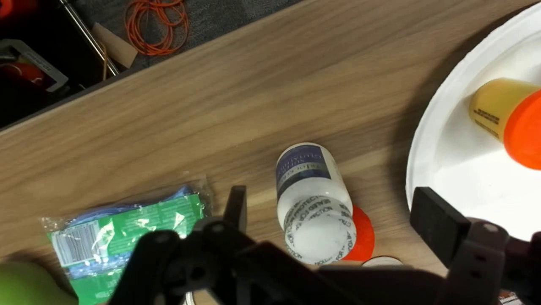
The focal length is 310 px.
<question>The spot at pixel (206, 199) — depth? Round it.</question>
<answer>25 centimeters.</answer>
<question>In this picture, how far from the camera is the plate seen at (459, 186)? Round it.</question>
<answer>25 centimeters.</answer>
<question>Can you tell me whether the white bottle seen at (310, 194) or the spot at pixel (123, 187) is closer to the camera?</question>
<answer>The white bottle seen at (310, 194).</answer>
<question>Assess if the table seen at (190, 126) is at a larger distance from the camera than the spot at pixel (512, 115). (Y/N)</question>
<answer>Y.</answer>
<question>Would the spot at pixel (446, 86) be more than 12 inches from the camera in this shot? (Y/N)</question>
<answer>N.</answer>
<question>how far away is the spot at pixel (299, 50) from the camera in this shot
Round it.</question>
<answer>21 centimeters.</answer>
